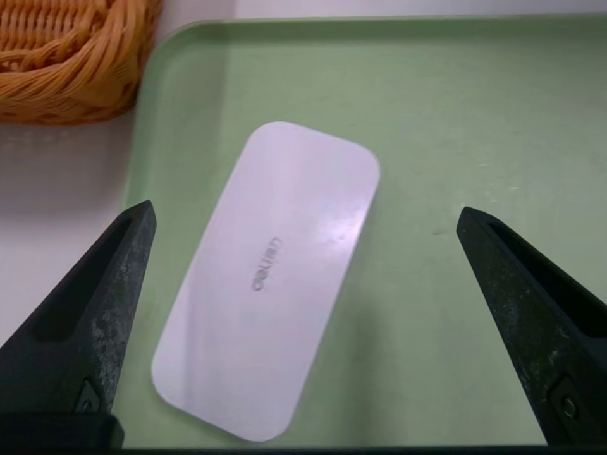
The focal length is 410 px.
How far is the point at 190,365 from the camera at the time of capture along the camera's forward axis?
0.159m

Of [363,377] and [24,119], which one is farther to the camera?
[24,119]

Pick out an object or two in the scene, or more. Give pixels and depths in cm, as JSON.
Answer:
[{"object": "green tray", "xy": [506, 126], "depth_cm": 20.4}, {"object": "flat white case", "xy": [266, 277], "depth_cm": 16.1}]

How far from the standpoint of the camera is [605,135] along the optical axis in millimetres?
200

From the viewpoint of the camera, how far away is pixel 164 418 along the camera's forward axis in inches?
7.12

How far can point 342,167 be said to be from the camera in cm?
17.6

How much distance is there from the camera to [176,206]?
203mm

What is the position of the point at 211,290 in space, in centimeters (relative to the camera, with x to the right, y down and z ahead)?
(-3.7, 2.5, 16.2)

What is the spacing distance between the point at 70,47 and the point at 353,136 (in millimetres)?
128

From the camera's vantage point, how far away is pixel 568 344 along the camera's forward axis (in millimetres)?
79

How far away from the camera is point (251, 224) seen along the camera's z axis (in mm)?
167

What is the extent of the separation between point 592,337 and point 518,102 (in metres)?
0.161

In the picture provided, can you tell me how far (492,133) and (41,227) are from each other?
0.776 ft

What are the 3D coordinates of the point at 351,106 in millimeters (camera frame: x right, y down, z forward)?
(24, -62, 211)

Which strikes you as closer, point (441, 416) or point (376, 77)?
point (441, 416)

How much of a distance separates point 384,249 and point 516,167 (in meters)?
0.074

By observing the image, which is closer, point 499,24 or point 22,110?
point 22,110

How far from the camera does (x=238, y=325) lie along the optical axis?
6.24 inches
